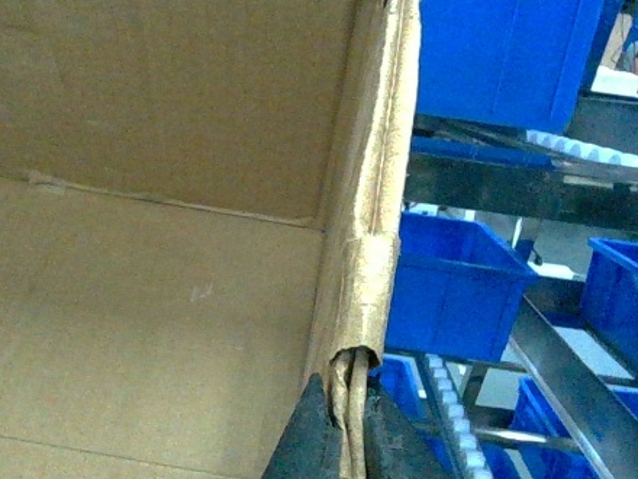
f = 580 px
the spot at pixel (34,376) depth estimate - 26.4 cm.
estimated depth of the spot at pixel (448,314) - 93.3 cm.
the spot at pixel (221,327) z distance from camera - 29.1 cm.
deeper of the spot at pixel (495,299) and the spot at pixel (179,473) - The spot at pixel (495,299).
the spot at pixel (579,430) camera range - 86.4 cm.
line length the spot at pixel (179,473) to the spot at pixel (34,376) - 8.5 cm.
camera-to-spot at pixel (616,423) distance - 80.5 cm.
